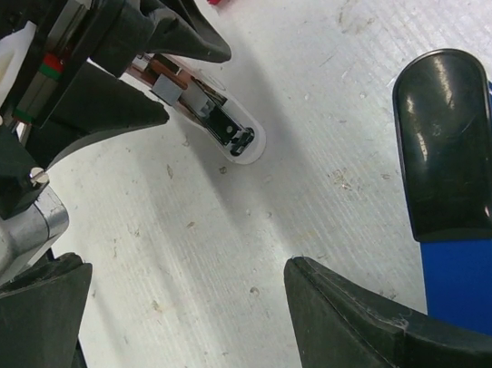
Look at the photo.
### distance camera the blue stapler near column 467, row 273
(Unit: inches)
Somewhere near 5.2 in.

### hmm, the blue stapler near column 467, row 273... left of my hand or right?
Right!

